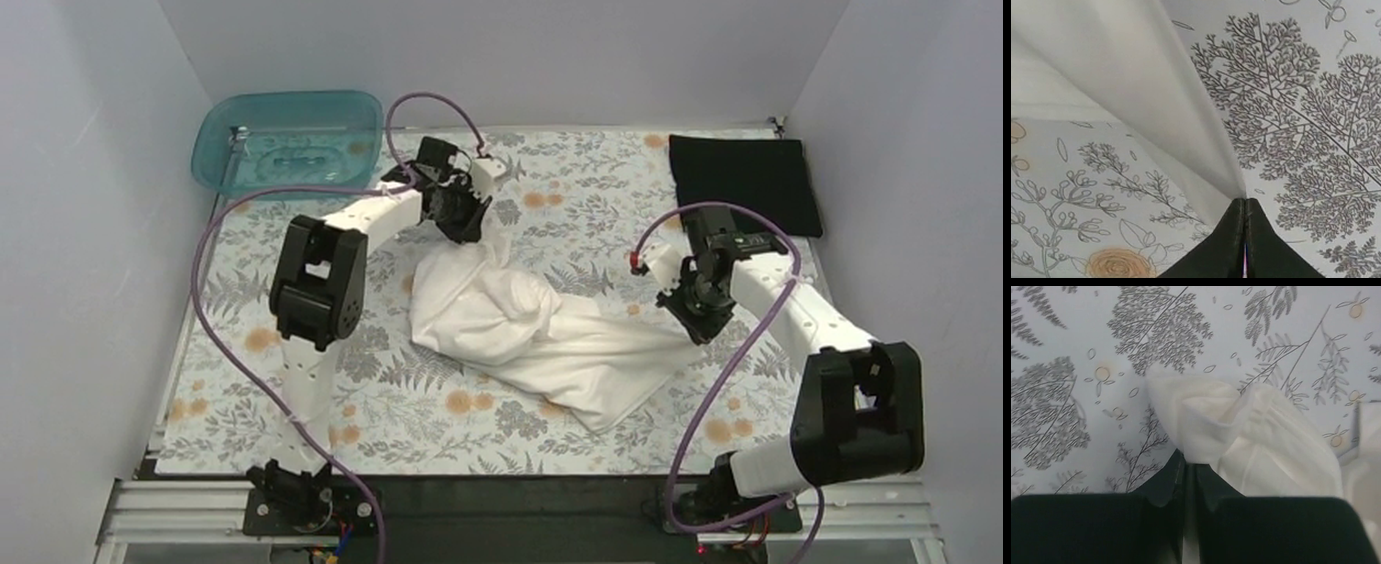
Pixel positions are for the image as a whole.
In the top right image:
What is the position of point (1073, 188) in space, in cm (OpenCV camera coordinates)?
(-6.1, 2.5, 22.4)

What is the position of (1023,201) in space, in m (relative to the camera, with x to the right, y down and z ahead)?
(-0.087, 0.032, 0.231)

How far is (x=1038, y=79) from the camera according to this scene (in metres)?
0.164

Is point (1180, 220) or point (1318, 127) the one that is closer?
point (1318, 127)

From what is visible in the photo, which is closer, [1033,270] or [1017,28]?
[1017,28]

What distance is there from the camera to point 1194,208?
22.7 cm

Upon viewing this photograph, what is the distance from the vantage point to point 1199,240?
0.804ft

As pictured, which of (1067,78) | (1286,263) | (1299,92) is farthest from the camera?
(1299,92)

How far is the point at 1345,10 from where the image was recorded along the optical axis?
16.0 centimetres

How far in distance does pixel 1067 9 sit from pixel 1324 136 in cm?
12.2

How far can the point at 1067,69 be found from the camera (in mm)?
154

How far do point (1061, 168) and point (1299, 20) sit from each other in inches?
5.13

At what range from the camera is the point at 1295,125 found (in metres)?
0.194

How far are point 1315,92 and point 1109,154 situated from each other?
9.9cm

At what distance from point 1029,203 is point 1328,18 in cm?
17.2

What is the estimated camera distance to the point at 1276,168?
0.210 m

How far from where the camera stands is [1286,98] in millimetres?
185
